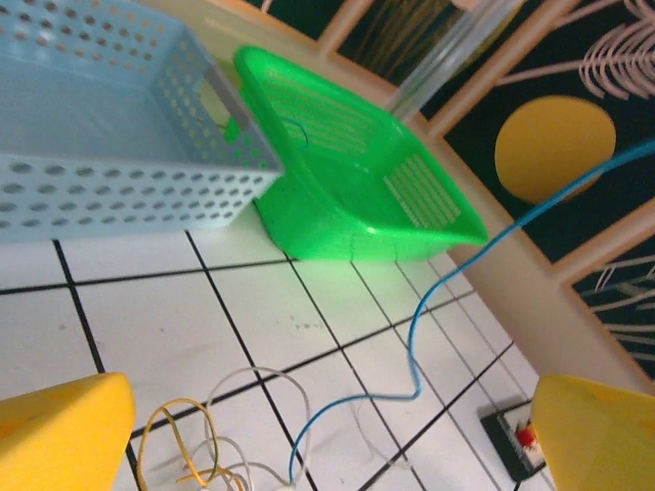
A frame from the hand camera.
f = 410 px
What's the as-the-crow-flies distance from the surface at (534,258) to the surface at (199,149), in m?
0.578m
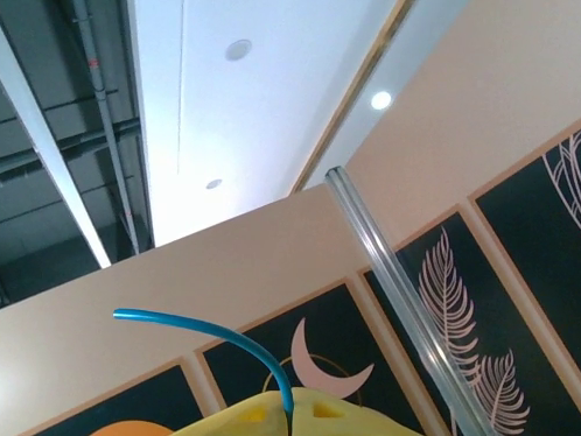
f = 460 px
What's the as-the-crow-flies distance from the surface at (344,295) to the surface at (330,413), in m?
0.836m
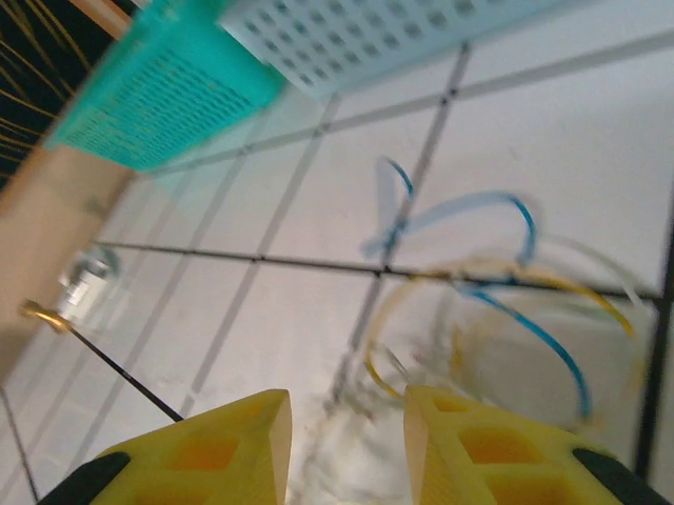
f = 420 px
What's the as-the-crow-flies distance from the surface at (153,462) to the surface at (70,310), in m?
0.414m
